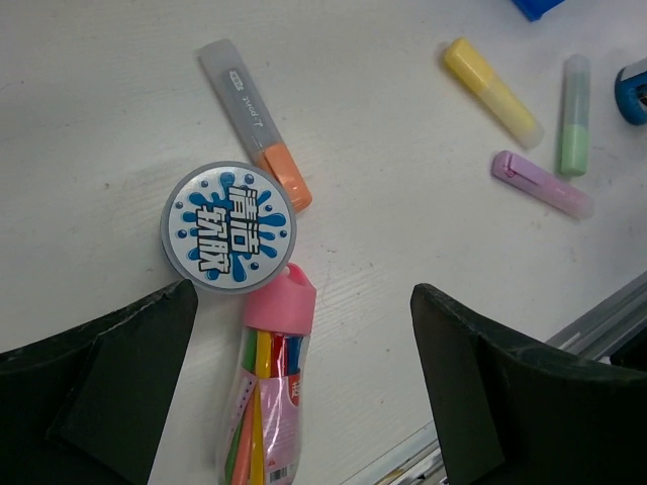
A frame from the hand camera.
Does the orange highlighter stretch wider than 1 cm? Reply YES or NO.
YES
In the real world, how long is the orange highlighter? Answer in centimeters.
around 12.0 cm
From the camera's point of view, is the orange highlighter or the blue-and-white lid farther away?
the orange highlighter
